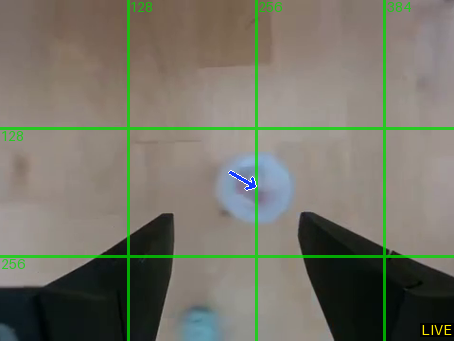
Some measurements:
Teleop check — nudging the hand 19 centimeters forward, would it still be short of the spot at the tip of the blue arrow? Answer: No.
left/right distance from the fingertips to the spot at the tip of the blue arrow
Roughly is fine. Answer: 2 centimeters to the right.
